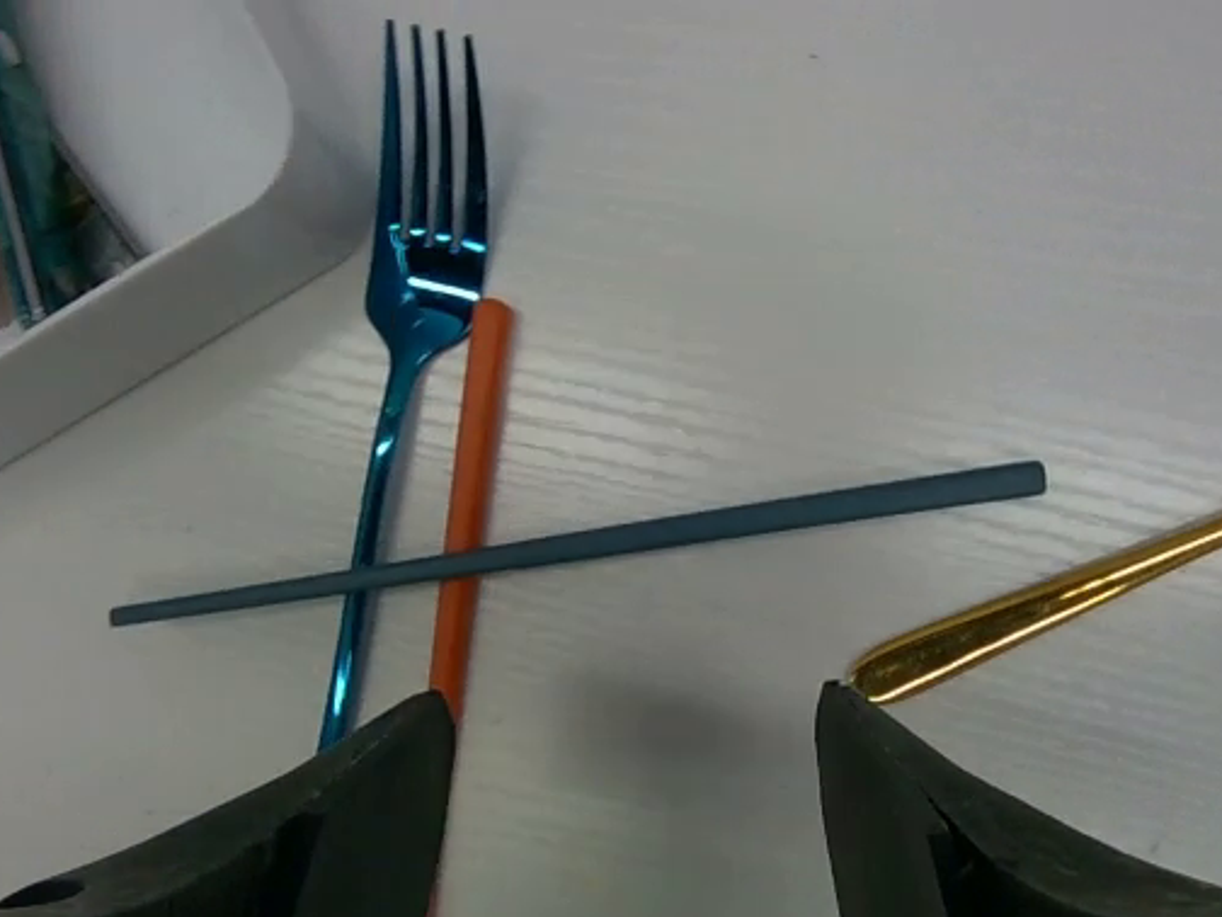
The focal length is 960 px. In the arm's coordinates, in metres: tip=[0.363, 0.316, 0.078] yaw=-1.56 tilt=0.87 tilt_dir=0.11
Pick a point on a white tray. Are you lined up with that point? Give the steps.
White tray: at (212, 156)
Going straight down, the gripper lands at: (668, 682)
Offset right in the picture ≈ -0.093 m
Offset up in the picture ≈ 0.109 m
Picture right, in the arm's axes = (cos(yaw), sin(yaw)) = (cos(-1.56), sin(-1.56)) = (0.011, -1.000)
Picture up, in the arm's axes = (-sin(yaw), cos(yaw)) = (1.000, 0.011)
Move = offset right · picture right + offset up · picture up = -0.093 · (0.011, -1.000) + 0.109 · (1.000, 0.011) = (0.108, 0.094) m
Goal = tip + move = (0.363, 0.316) + (0.108, 0.094) = (0.471, 0.410) m
Length of the move = √(0.108² + 0.094²) = 0.143 m
Lined up (within 0.02 m)? 0.143 ≥ 0.02, so no
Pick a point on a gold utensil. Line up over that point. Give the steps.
Gold utensil: at (908, 665)
Going straight down, the gripper lands at: (668, 682)
Offset right in the picture ≈ 0.047 m
Offset up in the picture ≈ 0.003 m
Picture right, in the arm's axes = (cos(yaw), sin(yaw)) = (cos(-1.56), sin(-1.56)) = (0.011, -1.000)
Picture up, in the arm's axes = (-sin(yaw), cos(yaw)) = (1.000, 0.011)
Move = offset right · picture right + offset up · picture up = 0.047 · (0.011, -1.000) + 0.003 · (1.000, 0.011) = (0.004, -0.047) m
Goal = tip + move = (0.363, 0.316) + (0.004, -0.047) = (0.367, 0.269) m
Length of the move = √(0.004² + (-0.047)²) = 0.047 m
Lined up already (within 0.02 m)? 0.047 ≥ 0.02, so no
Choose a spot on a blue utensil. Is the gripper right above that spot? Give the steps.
Blue utensil: at (997, 483)
Going straight down, the gripper lands at: (668, 682)
Offset right in the picture ≈ 0.064 m
Offset up in the picture ≈ 0.038 m
Picture right, in the arm's axes = (cos(yaw), sin(yaw)) = (cos(-1.56), sin(-1.56)) = (0.011, -1.000)
Picture up, in the arm's axes = (-sin(yaw), cos(yaw)) = (1.000, 0.011)
Move = offset right · picture right + offset up · picture up = 0.064 · (0.011, -1.000) + 0.038 · (1.000, 0.011) = (0.039, -0.064) m
Goal = tip + move = (0.363, 0.316) + (0.039, -0.064) = (0.402, 0.252) m
Length of the move = √(0.039² + (-0.064)²) = 0.075 m
Lined up (within 0.02 m)? 0.075 ≥ 0.02, so no
